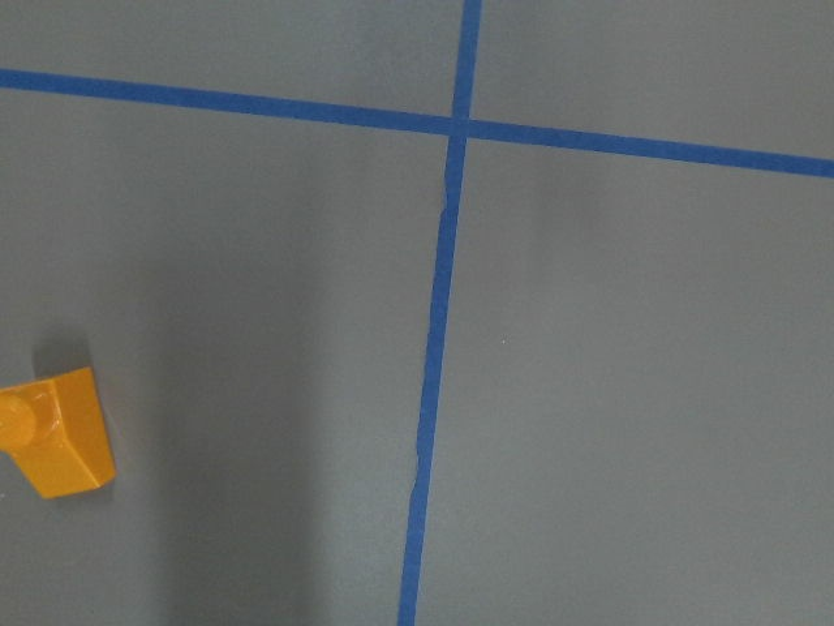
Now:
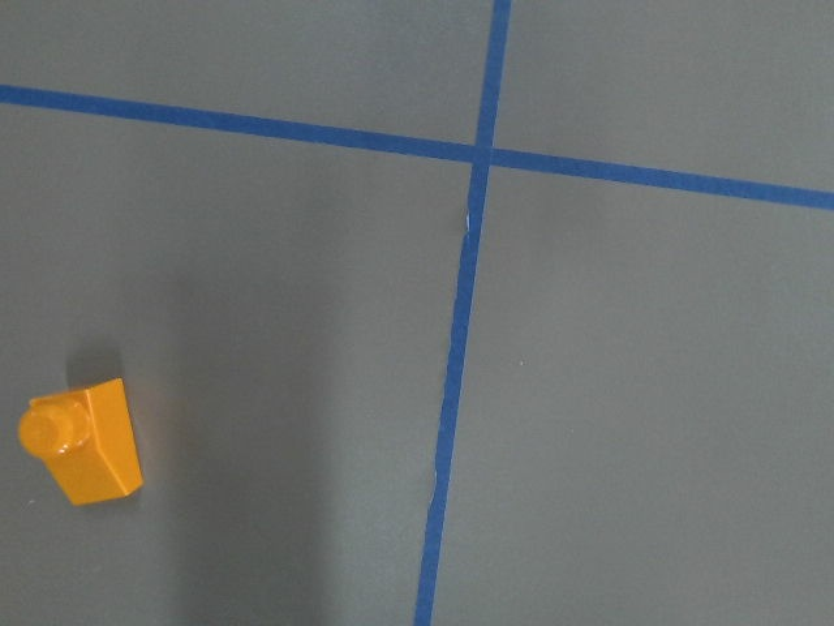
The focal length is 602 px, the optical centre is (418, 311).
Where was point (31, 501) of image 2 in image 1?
[2, 495]
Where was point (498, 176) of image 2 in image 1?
[475, 148]
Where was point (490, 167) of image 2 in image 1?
[467, 139]
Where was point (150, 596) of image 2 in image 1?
[128, 590]
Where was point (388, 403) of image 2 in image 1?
[368, 387]
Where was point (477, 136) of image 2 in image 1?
[453, 107]
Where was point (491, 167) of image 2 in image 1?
[469, 139]
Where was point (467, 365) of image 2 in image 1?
[448, 346]
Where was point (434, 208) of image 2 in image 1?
[410, 183]
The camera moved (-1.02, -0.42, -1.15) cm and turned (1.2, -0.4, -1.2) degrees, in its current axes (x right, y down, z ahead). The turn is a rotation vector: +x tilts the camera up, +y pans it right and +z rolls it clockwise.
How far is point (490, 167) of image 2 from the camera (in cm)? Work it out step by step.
Match in image 1: (467, 139)
Lens distortion: small
Corrected for the turn = (467, 139) rotated by (-1.2, 0.4, 1.2) degrees = (474, 154)
Disparity in x = 474 - 490 = -16 px
Pixels from centre = 474 - 418 = 56 px
Depth = (focal length * move right - pixels from centre * move ahead) / disparity = (602 * (-1.02) - 56 * (-1.15)) / (-16) = (-614.04 - (-64.4)) / (-16) = -549.64 / (-16) = 34.4 cm
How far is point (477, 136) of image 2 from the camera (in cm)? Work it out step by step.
Match in image 1: (453, 107)
Lens distortion: small
Corrected for the turn = (453, 107) rotated by (-1.2, 0.4, 1.2) degrees = (461, 122)
Disparity in x = 461 - 477 = -16 px
Pixels from centre = 461 - 418 = 43 px
Depth = (focal length * move right - pixels from centre * move ahead) / disparity = (602 * (-1.02) - 43 * (-1.15)) / (-16) = (-614.04 - (-49.45)) / (-16) = -564.59 / (-16) = 35.3 cm
